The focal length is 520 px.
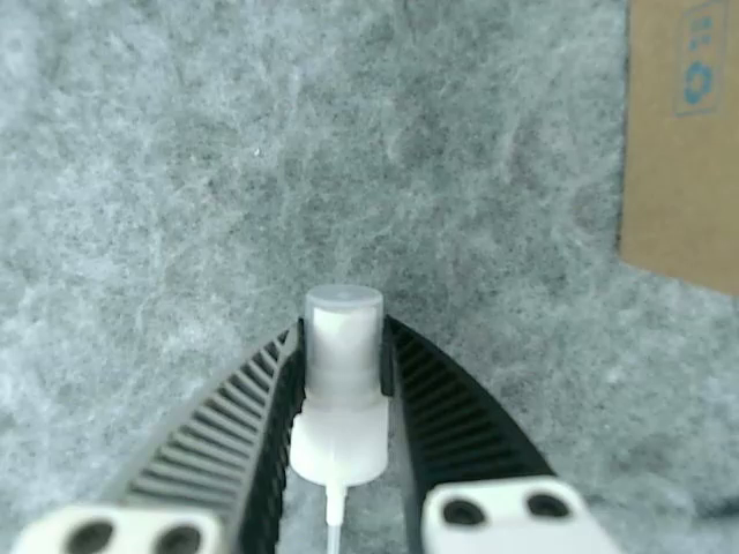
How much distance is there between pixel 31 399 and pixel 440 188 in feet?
0.358

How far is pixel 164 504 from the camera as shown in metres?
0.075

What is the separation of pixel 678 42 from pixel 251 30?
0.277 feet

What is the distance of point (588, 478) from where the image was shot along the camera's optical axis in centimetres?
13.4

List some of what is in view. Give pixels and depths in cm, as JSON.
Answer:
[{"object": "box", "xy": [682, 137], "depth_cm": 9.8}]

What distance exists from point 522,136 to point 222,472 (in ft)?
0.300

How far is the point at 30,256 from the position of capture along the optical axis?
11.9 centimetres

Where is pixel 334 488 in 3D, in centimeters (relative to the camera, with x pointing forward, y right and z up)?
(12.0, -0.8, -4.8)

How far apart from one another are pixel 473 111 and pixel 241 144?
5.2 cm

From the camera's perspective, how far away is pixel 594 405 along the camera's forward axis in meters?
0.131

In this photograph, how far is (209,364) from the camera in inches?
4.91

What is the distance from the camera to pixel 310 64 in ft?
0.369

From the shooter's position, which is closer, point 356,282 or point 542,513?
point 542,513

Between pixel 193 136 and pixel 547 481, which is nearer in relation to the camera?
pixel 547 481

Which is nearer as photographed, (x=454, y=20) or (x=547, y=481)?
(x=547, y=481)

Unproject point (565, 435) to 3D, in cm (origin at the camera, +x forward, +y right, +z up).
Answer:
(13.2, 5.0, -3.9)

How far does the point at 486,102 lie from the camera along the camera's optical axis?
11.5cm

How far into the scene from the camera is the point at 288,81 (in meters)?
0.113
